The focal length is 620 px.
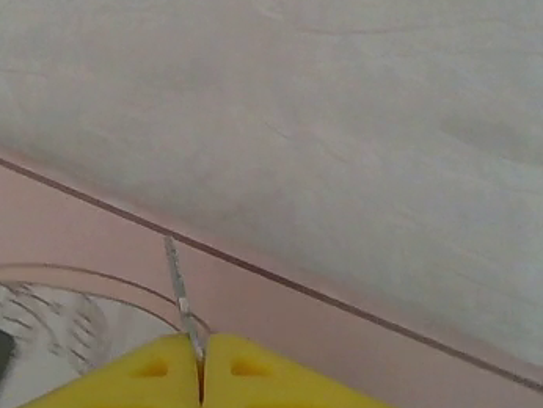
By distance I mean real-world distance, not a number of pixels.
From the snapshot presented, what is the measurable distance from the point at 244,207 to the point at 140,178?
39 mm

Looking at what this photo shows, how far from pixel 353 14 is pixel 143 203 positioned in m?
0.103

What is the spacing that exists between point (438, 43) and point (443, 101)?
0.021 m

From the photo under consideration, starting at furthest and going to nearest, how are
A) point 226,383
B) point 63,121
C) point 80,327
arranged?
point 63,121 > point 80,327 > point 226,383

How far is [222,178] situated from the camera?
22.2cm

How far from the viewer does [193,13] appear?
0.732 feet

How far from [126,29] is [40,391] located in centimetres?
13.9

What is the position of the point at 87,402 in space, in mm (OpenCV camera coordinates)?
(-22, 23, 73)

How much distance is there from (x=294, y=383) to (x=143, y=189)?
15.2cm

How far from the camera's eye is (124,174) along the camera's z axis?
221 mm

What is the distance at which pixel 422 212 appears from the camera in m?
0.224

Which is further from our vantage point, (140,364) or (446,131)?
(446,131)

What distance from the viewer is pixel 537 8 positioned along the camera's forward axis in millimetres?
227

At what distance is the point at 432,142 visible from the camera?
22.4 centimetres

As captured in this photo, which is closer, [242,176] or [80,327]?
[80,327]

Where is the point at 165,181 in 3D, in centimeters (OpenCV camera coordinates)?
(-3.8, -0.8, 22.1)

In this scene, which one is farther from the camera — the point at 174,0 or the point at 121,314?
the point at 174,0

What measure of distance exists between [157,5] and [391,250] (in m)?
0.123

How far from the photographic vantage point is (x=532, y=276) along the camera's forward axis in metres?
0.224

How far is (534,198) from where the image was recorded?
0.738 feet

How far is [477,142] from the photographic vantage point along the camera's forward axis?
22.5 centimetres

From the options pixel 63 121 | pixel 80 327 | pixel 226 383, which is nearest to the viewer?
pixel 226 383

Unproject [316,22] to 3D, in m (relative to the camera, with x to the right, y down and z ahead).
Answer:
(0.016, -0.066, 0.224)
